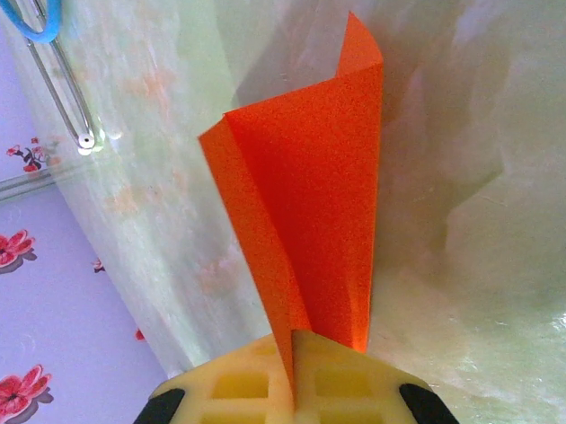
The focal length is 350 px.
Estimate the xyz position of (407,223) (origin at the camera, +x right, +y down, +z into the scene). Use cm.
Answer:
(3.5, 0.3, 9.8)

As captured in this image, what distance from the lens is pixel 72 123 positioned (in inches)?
13.04

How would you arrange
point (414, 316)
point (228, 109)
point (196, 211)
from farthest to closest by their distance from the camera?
1. point (196, 211)
2. point (228, 109)
3. point (414, 316)

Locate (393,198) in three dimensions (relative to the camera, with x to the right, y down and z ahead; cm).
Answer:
(3.1, -0.4, 9.7)

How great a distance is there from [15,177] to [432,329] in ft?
2.883

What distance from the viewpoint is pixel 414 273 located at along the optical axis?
0.103 m

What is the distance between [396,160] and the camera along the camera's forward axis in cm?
9.2

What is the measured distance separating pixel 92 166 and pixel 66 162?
0.522ft

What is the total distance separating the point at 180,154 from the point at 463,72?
0.504 ft

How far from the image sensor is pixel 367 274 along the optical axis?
4.33 inches

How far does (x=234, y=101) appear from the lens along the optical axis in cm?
13.5

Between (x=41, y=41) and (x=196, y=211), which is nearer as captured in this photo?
(x=196, y=211)

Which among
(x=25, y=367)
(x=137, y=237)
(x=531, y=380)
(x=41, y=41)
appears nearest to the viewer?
(x=531, y=380)

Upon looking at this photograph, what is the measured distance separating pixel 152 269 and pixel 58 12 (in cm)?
23.4

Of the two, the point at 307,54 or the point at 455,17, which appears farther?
the point at 307,54

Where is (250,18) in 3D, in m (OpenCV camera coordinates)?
(-0.010, -0.062, 0.111)

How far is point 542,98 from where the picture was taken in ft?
0.207

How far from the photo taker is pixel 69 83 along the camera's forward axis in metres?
0.290

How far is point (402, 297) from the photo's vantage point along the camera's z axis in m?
0.111

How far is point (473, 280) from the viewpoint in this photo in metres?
0.089

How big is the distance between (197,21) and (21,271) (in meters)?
0.765

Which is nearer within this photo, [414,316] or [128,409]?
[414,316]

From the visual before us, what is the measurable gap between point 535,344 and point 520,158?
0.047 m
